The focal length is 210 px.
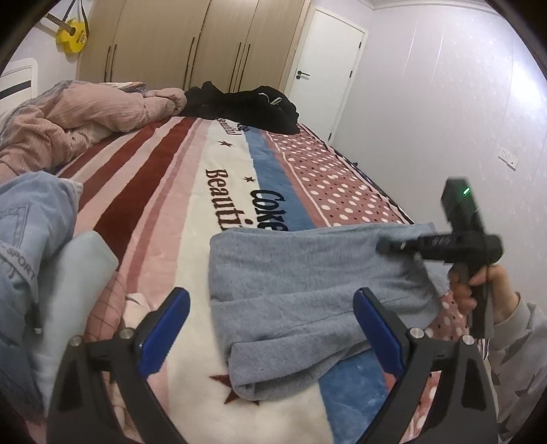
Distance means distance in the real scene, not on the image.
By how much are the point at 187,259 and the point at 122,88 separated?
3.046 feet

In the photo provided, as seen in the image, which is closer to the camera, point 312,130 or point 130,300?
point 130,300

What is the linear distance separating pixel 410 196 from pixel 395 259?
1734mm

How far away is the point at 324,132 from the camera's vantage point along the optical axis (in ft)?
8.744

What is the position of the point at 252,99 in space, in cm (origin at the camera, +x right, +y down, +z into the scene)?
(-8.7, -57.2, 78.7)

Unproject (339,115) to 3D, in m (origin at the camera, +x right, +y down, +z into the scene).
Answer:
(0.946, -1.594, 2.503)

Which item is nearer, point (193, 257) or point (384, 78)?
point (193, 257)

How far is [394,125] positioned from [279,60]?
1283 mm

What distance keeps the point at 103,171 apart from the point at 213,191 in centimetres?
30.7

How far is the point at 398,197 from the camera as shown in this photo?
1719 mm

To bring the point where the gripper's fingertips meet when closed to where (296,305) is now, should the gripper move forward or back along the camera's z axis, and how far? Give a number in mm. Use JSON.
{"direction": "forward", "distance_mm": 52}

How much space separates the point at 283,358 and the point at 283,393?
0.145ft

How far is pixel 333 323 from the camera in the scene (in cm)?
16.8

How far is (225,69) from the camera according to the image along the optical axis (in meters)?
1.417

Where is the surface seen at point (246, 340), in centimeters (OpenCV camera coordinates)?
(-2.1, 8.9, 15.3)

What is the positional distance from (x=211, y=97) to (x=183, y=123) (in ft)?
0.794

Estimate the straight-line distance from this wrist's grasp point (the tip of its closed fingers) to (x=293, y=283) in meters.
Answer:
0.093

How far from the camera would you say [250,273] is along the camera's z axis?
0.212m

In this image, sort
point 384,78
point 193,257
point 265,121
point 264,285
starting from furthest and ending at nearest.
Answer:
1. point 384,78
2. point 265,121
3. point 193,257
4. point 264,285

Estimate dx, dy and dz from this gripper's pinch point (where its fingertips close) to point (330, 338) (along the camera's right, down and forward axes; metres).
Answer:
(0.049, 0.057, 0.026)

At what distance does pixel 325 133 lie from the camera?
267.5cm

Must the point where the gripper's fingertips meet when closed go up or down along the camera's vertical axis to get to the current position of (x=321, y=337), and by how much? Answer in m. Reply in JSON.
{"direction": "down", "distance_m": 0.055}

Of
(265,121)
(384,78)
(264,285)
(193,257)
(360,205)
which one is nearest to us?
(264,285)

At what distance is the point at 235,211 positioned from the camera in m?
0.349

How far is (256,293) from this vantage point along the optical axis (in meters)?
0.196

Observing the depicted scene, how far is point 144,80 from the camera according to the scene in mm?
1243
